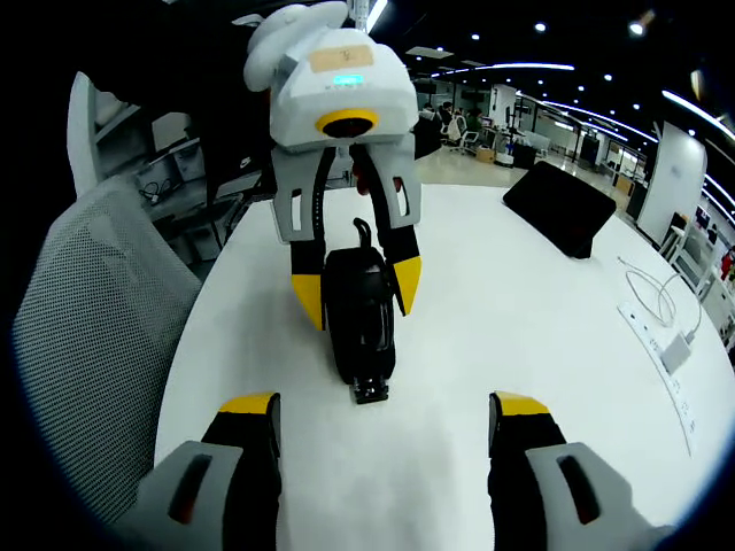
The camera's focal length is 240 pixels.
- Would you say the tape measure seen at (361, 333) is behind the surface at (211, 198), depth-wise, from the camera's view? Write 1 for yes and 0 for no.
- 0
- Looking at this photo, is the surface at (476, 193) or the surface at (536, 309) farther from where the picture was taken?
- The surface at (476, 193).
- Determine the additional camera distance of the surface at (173, 210) over the surface at (461, 281). Roughly is fine. Spell it out.
- Six hundred twenty-seven millimetres.
- Which lies at the greater depth: the surface at (456, 140) or the surface at (580, 316)?
- The surface at (456, 140).
- How far does the tape measure seen at (361, 333) sit from the surface at (580, 316)? Roughly is fine. Spell it out.
- Two hundred seventy-four millimetres.
